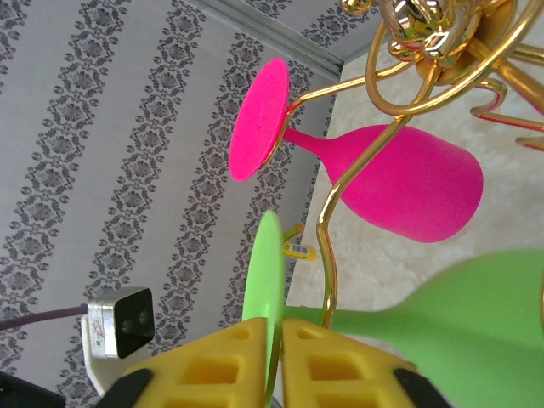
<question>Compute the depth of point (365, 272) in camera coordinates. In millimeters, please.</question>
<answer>About 518 mm.</answer>
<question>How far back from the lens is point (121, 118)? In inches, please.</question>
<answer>About 24 in.</answer>
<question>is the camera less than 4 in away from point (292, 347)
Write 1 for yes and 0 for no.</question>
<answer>1</answer>
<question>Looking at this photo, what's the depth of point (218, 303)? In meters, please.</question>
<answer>About 0.71 m.</answer>
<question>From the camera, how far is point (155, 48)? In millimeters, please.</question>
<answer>About 633 mm.</answer>
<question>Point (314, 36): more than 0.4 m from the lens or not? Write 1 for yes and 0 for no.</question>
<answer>1</answer>
